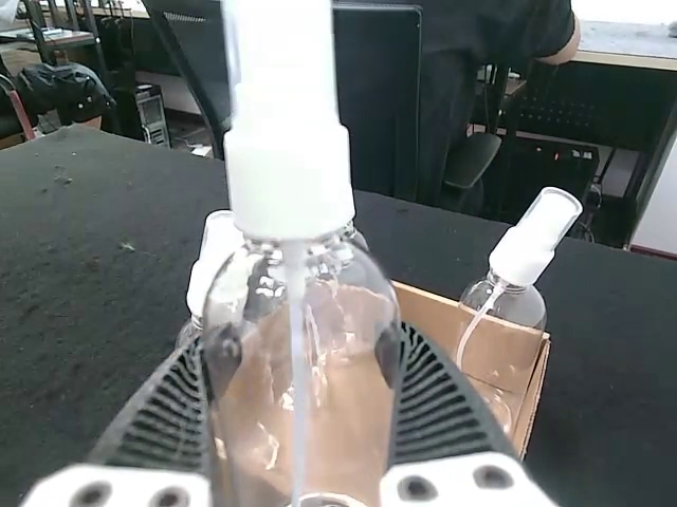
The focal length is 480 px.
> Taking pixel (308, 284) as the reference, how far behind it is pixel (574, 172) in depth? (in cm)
123.1
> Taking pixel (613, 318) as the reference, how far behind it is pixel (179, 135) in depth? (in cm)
177.0
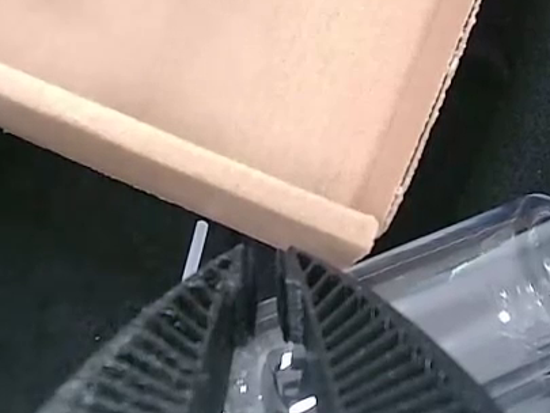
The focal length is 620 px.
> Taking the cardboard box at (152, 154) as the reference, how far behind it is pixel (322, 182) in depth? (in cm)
5.1
